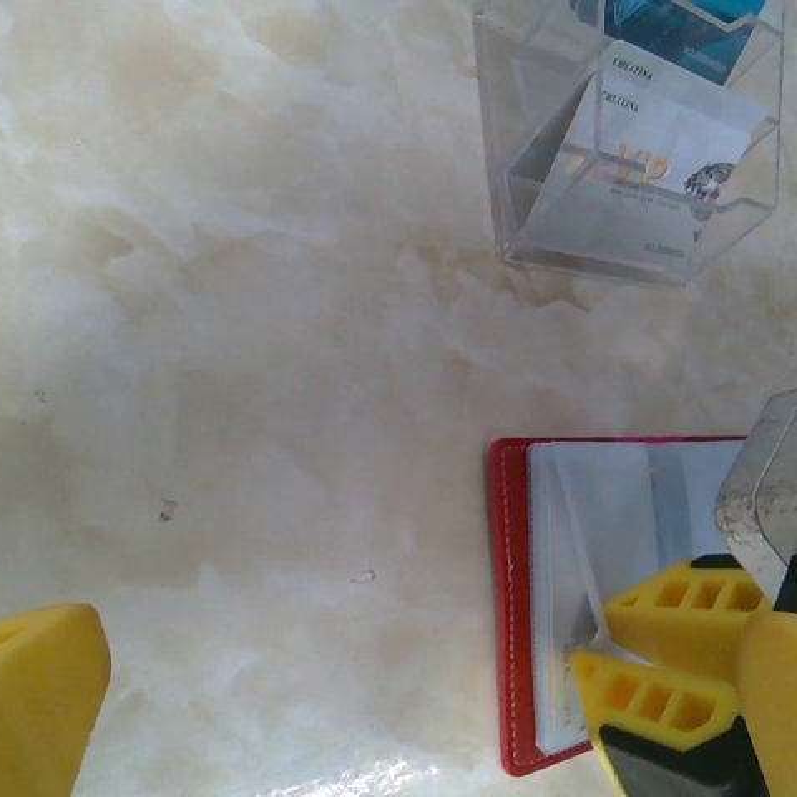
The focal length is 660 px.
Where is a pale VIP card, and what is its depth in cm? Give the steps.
Location: (668, 120)
Endpoints: (602, 257), (690, 74)
Span in pixels = √((690 − 602)² + (257 − 74)²) = 203 px
Real span ≈ 6.8 cm
Depth = focal length × real span ÷ span in pixels = 660 × 6.8 ÷ 203 = 22.1 cm
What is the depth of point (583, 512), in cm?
21.6
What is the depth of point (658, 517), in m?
0.235
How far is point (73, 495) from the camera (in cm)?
14.7
